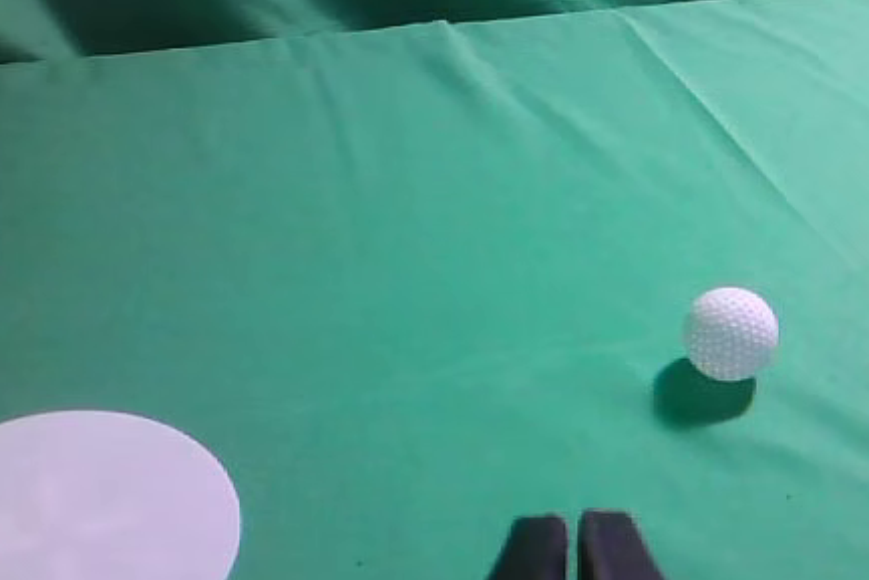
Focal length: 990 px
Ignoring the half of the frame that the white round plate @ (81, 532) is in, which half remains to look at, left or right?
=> right
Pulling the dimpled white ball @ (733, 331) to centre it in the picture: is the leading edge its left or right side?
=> left
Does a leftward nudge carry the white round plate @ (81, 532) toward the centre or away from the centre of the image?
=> away from the centre
